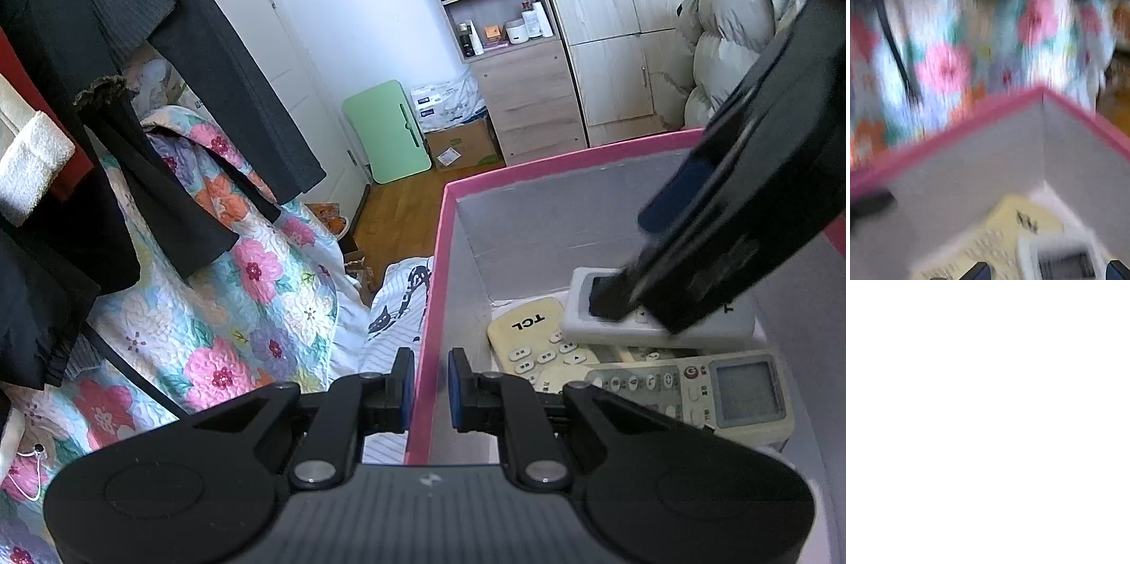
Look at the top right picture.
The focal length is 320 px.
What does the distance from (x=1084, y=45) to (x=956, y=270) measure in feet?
3.225

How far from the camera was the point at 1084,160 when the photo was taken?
0.660ft

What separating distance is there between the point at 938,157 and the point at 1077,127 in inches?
3.46

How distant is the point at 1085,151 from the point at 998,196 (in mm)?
90

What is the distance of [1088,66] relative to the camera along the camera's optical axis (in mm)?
1081

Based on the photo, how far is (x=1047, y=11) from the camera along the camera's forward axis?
3.081 feet

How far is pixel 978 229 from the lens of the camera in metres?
0.245

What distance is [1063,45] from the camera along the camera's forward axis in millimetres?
992

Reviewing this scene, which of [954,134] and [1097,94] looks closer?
[954,134]

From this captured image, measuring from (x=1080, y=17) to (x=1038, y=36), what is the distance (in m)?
0.160

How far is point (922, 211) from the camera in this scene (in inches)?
8.74

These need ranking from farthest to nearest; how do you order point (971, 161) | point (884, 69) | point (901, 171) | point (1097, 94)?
point (1097, 94) > point (884, 69) > point (971, 161) > point (901, 171)

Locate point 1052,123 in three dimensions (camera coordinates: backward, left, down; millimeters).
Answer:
(-220, -43, -12)

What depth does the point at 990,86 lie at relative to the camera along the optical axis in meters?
0.993

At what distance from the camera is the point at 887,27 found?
2.355 feet

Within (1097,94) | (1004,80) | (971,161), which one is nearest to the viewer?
(971,161)

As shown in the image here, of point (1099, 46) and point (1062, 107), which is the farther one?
point (1099, 46)

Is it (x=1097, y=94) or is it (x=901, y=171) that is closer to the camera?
(x=901, y=171)

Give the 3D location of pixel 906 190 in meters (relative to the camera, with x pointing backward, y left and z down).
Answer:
(-0.203, 0.055, 0.031)

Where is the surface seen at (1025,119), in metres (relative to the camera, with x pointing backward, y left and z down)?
(-0.223, -0.024, -0.015)

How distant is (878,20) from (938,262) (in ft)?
2.200

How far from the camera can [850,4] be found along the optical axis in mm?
655

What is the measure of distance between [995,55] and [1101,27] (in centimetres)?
38.8
